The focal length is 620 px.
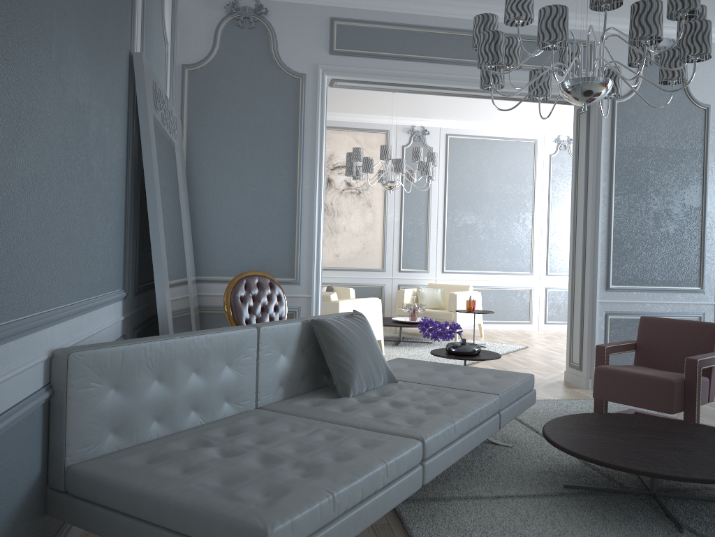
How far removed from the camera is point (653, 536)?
7.05 ft

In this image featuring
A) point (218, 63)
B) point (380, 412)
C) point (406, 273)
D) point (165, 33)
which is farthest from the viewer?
point (406, 273)

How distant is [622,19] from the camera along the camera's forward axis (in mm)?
4547

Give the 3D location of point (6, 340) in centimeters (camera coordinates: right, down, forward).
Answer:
(-78, 19, 138)

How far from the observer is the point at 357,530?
64.2 inches

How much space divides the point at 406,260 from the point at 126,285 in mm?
5691

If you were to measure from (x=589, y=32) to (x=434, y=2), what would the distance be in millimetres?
1897

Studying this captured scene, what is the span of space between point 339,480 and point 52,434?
2.61 feet

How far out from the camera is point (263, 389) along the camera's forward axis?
7.82ft

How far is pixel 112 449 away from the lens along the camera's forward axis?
1798 mm

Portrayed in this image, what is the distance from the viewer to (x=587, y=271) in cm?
465

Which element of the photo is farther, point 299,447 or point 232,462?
point 299,447

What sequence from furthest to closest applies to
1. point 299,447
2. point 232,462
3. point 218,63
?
point 218,63 → point 299,447 → point 232,462

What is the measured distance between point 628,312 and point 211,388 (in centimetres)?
359

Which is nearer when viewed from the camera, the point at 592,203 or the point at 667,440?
the point at 667,440

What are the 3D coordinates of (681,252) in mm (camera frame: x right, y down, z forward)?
(2476, -43, 4727)

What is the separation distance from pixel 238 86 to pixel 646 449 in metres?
3.23

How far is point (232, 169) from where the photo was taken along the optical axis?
417cm

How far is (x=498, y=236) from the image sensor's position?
8.32 metres

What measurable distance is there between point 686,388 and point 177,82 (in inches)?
140

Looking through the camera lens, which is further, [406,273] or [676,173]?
[406,273]

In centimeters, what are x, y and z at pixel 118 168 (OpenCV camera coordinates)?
(-96, -35, 247)

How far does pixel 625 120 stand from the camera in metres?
4.64
